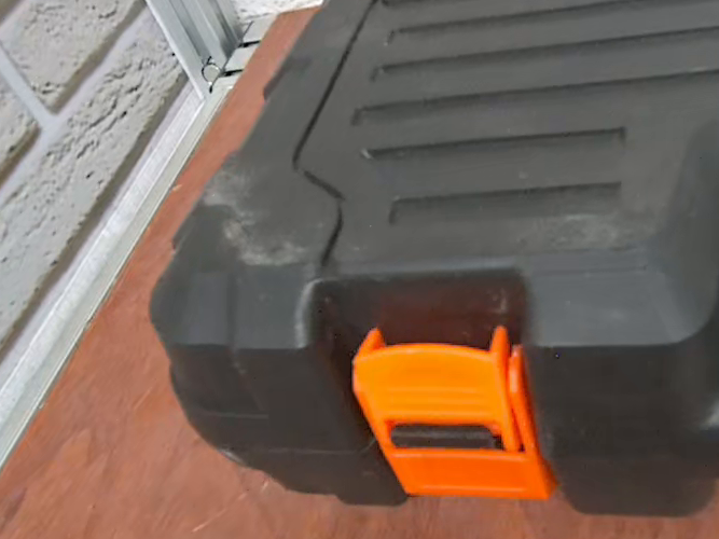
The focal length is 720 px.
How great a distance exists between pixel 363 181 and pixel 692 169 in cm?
7.1

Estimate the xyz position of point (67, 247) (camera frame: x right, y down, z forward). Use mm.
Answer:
(-137, -8, 393)

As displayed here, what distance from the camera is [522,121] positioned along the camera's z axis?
0.163m

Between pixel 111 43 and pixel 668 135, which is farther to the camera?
pixel 111 43

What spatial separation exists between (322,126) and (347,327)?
2.28 inches

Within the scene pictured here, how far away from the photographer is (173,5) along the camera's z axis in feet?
1.484

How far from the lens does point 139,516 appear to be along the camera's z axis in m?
0.233

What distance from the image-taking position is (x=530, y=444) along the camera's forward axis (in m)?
0.140

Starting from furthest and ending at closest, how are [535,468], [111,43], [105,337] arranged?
[111,43]
[105,337]
[535,468]

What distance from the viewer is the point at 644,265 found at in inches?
4.79

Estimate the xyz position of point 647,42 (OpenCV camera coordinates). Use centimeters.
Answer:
(6.9, -5.0, 16.6)

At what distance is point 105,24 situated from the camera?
423mm

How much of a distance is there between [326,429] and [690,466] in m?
0.076

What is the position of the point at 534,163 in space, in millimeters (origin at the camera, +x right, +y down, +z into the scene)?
(38, -21, 151)

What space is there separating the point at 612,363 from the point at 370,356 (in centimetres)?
4.8

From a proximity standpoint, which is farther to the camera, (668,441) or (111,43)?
(111,43)

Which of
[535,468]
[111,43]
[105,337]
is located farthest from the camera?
[111,43]

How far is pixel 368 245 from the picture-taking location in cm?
15.1

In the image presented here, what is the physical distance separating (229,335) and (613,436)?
0.081 meters

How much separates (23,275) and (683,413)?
0.325m

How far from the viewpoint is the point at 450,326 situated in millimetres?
141

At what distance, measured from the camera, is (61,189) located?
39.3 cm
